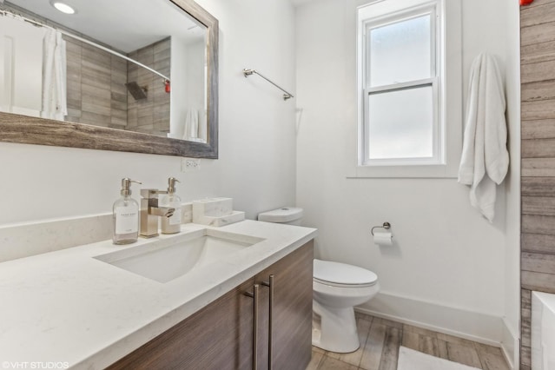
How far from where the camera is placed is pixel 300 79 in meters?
2.25

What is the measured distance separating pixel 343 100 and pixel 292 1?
39.5 inches

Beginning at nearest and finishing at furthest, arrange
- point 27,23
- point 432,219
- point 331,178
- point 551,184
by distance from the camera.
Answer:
point 27,23
point 551,184
point 432,219
point 331,178

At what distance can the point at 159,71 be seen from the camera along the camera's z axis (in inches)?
42.9

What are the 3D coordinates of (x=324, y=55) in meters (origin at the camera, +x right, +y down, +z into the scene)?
(0.40, -1.11, 2.13)

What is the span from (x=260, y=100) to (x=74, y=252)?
139cm

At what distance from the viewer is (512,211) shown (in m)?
1.44

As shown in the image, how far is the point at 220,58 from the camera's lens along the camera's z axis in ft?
4.64

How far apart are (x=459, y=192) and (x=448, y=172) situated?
0.49 feet

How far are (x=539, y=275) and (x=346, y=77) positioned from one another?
1701 mm

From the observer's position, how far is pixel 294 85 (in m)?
2.24

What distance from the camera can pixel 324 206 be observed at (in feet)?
7.00

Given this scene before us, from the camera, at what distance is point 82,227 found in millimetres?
834

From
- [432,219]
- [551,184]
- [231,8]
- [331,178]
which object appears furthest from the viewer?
[331,178]

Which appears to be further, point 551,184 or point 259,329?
point 551,184

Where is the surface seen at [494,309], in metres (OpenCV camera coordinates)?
(1.39, 0.80, 1.61)

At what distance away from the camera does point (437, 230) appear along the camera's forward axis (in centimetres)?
176

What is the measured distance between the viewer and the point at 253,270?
0.72 metres

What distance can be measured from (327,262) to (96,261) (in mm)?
1423

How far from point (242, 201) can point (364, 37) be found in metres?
1.70

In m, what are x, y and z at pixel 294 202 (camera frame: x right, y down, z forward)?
(0.15, 0.16, 2.23)

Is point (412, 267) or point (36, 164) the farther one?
point (412, 267)

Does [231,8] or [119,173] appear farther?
[231,8]
